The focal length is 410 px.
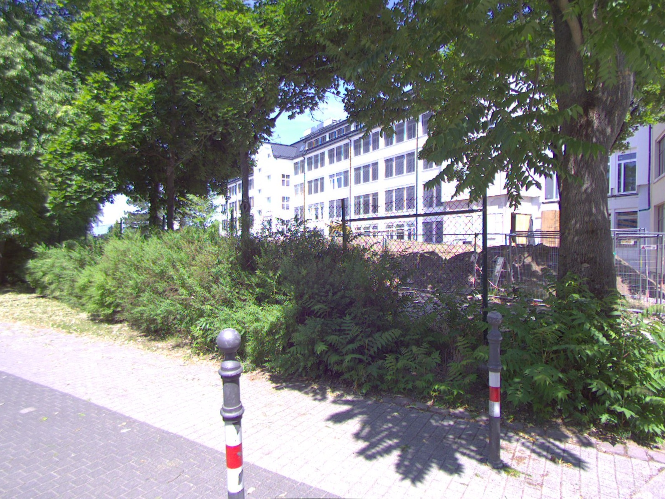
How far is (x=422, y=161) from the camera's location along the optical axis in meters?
3.68

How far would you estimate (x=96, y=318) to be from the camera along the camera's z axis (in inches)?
310

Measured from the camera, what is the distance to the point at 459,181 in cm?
338

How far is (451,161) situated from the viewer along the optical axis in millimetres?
3921

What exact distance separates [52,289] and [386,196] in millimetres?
45515

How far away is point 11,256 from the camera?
1529cm

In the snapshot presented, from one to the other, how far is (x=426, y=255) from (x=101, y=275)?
1211cm

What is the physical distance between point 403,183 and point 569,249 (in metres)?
46.5

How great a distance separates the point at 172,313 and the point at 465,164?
452cm

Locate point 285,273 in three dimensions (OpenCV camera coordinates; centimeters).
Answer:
(-62, 30, 528)

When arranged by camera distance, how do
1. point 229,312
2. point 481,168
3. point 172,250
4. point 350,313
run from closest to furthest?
point 481,168
point 350,313
point 229,312
point 172,250

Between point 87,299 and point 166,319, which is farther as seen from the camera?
point 87,299

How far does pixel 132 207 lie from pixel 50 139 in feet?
206

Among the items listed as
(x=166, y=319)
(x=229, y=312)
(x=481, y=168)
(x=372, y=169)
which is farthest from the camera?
(x=372, y=169)

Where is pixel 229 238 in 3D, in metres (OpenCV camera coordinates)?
(-1.49, -0.16, 5.82)

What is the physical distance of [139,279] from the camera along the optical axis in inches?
259

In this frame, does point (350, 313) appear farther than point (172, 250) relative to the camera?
No

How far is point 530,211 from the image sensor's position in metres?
36.8

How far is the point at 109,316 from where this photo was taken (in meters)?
7.96

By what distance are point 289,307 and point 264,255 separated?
1.07m

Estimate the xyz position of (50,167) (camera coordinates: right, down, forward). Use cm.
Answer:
(-632, -177, 895)

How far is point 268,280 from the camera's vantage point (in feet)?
18.0
